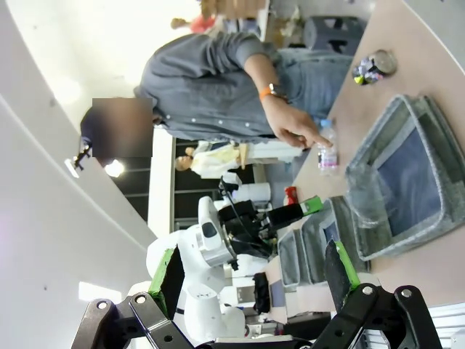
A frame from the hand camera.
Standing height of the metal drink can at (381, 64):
4.7cm
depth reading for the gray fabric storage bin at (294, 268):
119.2cm
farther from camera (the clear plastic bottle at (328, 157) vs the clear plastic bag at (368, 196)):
The clear plastic bottle
